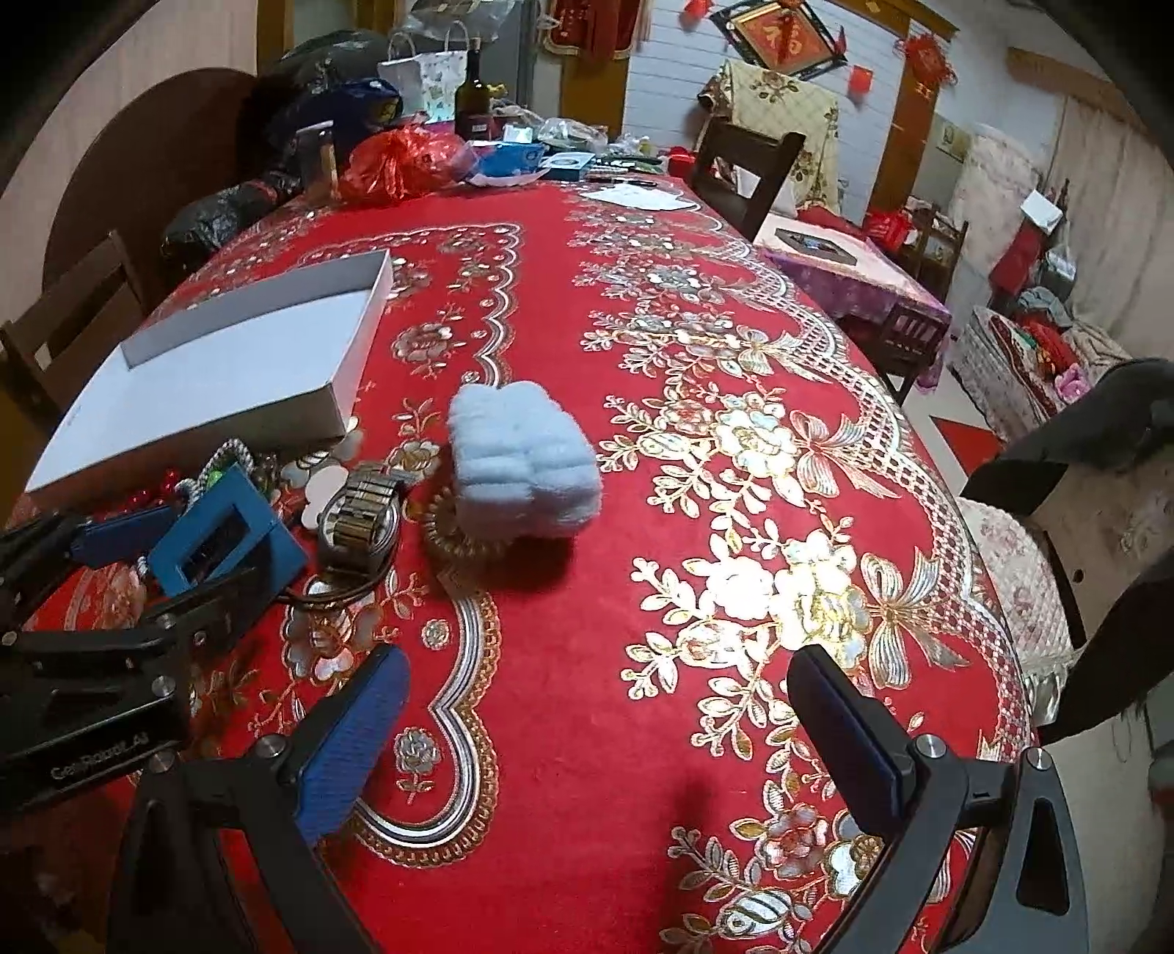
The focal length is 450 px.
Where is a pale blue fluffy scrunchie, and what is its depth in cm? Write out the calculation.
Position in the image: (522, 467)
Opposite edges: (452, 468), (596, 455)
Span in the image = √((596 − 452)² + (468 − 455)²) = 145 px
Actual span ≈ 5.0 cm
Depth = focal length × actual span ÷ span in the image = 450 × 5.0 ÷ 145 = 15.5 cm
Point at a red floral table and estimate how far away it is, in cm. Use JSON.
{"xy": [661, 588], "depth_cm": 17.7}
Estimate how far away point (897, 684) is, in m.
0.153
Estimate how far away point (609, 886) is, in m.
0.109
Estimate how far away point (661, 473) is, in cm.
21.4
